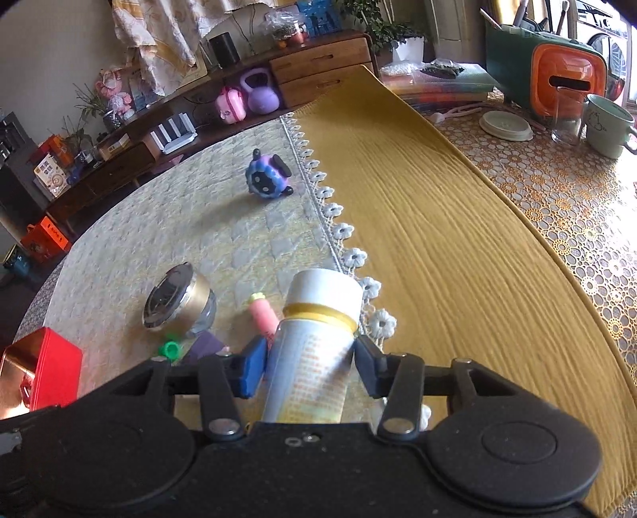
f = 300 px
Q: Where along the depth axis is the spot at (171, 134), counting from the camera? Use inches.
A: About 61.7 in
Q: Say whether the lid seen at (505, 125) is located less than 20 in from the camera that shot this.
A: Yes
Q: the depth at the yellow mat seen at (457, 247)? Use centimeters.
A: About 23.2 cm
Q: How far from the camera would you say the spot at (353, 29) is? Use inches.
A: About 48.8 in
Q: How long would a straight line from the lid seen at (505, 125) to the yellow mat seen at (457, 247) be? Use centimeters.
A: About 25.5 cm
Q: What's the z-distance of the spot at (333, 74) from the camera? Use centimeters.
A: About 125.9 cm
